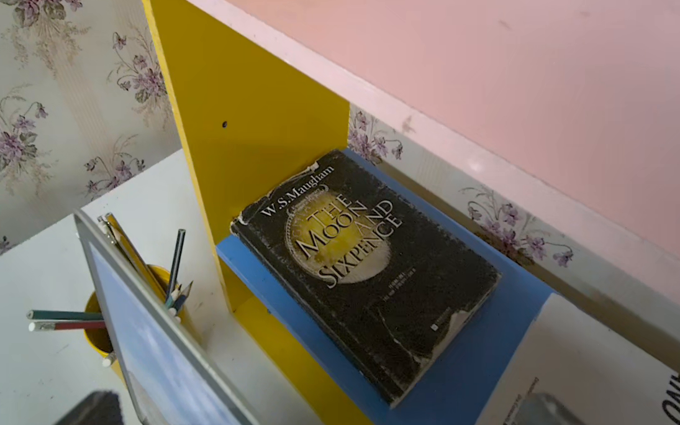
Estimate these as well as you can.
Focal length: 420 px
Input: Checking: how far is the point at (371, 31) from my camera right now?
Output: 17.5 centimeters
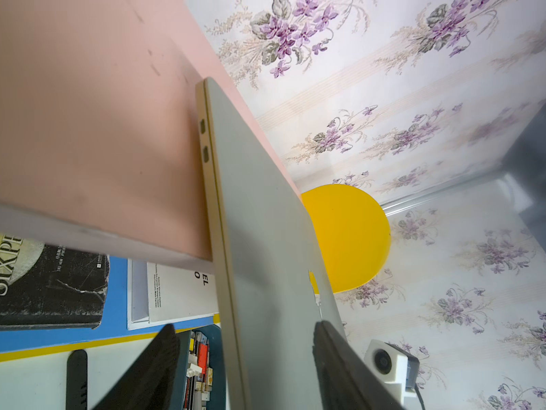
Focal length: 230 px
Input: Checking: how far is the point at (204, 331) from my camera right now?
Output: 62.1 centimeters
